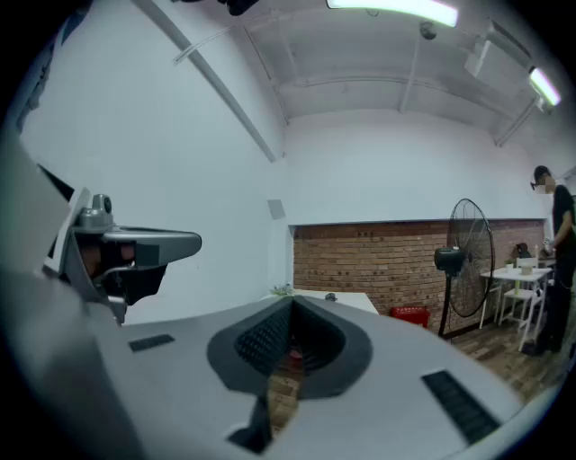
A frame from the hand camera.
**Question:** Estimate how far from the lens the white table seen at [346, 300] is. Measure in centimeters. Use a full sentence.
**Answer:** The estimated depth of the white table seen at [346, 300] from the camera is 92.1 cm.

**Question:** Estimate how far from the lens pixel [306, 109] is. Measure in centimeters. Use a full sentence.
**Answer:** The estimated depth of pixel [306, 109] from the camera is 161.5 cm.

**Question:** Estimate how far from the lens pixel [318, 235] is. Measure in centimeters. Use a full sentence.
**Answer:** The estimated depth of pixel [318, 235] from the camera is 150.2 cm.

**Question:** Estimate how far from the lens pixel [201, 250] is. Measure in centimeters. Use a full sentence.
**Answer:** The estimated depth of pixel [201, 250] from the camera is 61.9 cm.

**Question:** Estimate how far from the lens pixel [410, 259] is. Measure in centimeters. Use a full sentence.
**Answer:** The estimated depth of pixel [410, 259] from the camera is 115.5 cm.

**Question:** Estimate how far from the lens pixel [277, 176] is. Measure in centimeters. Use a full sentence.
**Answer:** The estimated depth of pixel [277, 176] from the camera is 138.0 cm.

